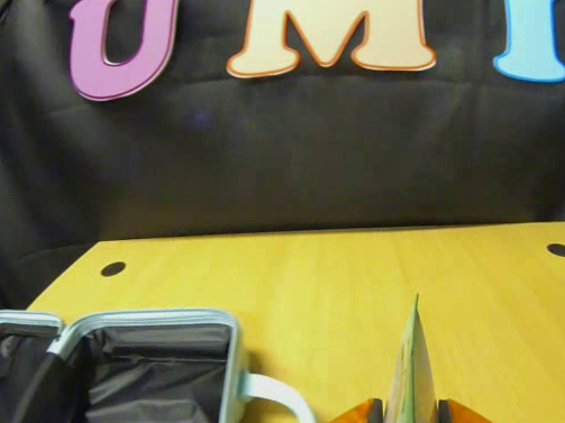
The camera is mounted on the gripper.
What's the depth to the spot at (x=149, y=352)?
=> 36.1 cm from the camera.
Guess how far the spot at (x=429, y=61) is from the lens.
=> 53.5 cm.
Looking at this photo, would you say the spot at (x=468, y=39) is nearer to the camera than the spot at (x=462, y=178)? (Y/N)
=> Y
does the spot at (x=181, y=175) exceed 28 cm in distance from the camera
(Y/N)
=> Y
Estimate the camera's range to the spot at (x=383, y=149).
=> Maybe 60.8 cm.
Please give distance of the spot at (x=462, y=178) from the spot at (x=181, y=175).
=> Around 53.2 cm.
Depth to the spot at (x=525, y=7), please.
=> The camera is 45.3 cm from the spot at (x=525, y=7).
